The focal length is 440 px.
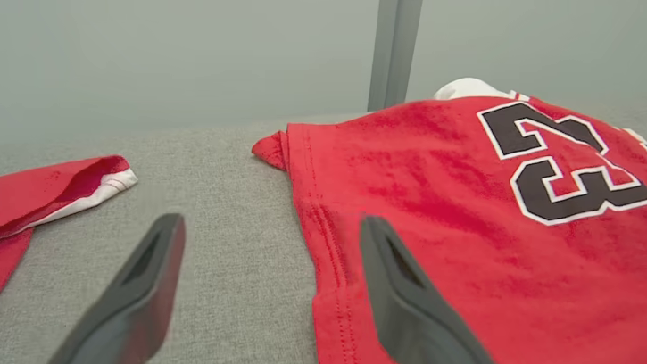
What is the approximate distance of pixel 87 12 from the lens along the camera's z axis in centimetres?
61.0

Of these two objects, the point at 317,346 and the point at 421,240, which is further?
the point at 421,240

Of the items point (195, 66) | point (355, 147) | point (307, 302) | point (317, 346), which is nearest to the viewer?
point (317, 346)

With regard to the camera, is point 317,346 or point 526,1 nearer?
point 317,346

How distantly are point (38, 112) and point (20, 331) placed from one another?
1.914 feet

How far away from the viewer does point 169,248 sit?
89mm

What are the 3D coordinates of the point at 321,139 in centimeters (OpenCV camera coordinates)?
(-0.2, -3.4, 35.9)

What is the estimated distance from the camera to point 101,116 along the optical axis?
27.15 inches

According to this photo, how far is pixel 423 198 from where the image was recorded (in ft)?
0.970

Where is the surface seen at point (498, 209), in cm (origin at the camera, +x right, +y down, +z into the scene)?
(10.5, 1.7, 28.5)

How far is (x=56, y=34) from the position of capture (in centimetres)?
61.2

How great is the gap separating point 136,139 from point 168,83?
0.321m

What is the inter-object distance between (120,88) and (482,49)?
621 millimetres

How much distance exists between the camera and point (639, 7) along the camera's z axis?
84.3 cm

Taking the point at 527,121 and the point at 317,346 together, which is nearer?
the point at 317,346

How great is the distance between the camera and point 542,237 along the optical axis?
270 millimetres

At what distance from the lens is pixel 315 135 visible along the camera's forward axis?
1.195 feet

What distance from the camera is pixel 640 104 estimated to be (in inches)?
21.09

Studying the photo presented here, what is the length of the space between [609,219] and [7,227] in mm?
358

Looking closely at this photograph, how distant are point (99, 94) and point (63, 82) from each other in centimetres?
5.7

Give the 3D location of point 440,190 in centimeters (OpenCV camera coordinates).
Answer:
(7.3, 0.6, 29.4)

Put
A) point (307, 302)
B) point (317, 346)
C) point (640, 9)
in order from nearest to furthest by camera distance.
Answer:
1. point (317, 346)
2. point (307, 302)
3. point (640, 9)

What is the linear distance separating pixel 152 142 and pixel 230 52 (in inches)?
13.54
